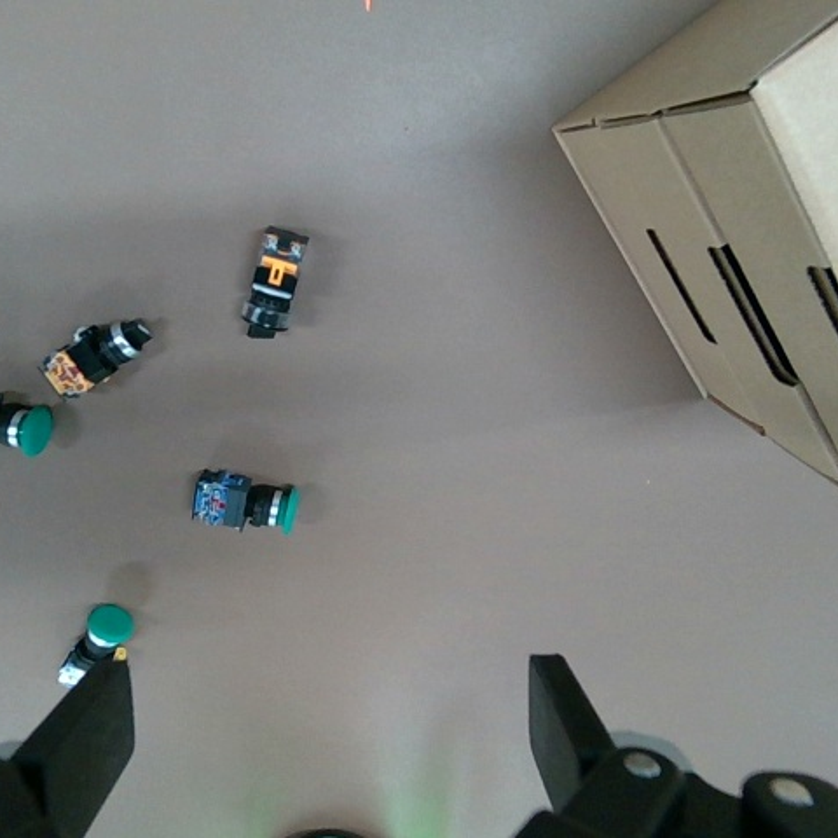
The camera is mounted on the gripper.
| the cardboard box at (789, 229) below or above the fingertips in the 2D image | above |
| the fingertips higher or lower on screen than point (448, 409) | lower |
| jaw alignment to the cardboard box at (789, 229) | right: 173 mm and up: 122 mm |
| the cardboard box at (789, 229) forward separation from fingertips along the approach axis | 109 mm |
